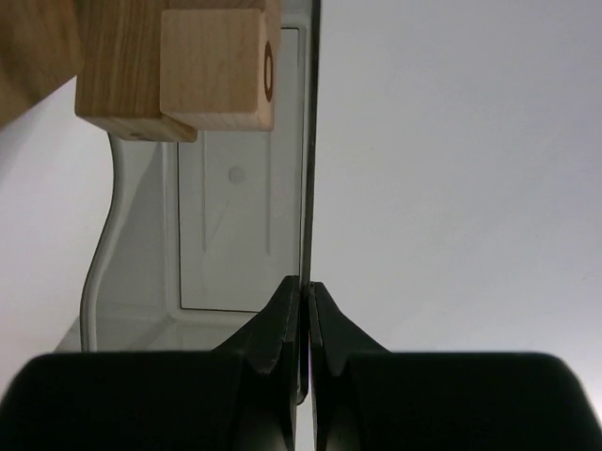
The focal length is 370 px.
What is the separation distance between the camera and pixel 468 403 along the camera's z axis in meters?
0.03

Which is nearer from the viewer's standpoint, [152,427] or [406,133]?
[152,427]

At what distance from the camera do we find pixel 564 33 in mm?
517

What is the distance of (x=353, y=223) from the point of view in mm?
622

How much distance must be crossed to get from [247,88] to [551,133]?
22.40 inches

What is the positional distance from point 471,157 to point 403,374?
1.986 ft

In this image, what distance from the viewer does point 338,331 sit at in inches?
3.41

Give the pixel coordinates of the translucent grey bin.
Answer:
(235,235)

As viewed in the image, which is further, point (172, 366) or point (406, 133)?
point (406, 133)

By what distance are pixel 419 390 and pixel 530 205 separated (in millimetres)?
629

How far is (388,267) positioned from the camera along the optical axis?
63.2 centimetres

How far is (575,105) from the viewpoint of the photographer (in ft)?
1.74

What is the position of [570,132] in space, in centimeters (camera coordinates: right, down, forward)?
(38.6, -14.3, 53.7)

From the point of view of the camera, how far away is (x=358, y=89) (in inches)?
22.13

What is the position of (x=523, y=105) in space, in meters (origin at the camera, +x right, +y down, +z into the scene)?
(0.320, -0.185, 0.544)

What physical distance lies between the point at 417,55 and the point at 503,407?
0.60m

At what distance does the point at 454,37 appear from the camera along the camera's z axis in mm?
533

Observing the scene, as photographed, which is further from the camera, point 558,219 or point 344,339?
point 558,219
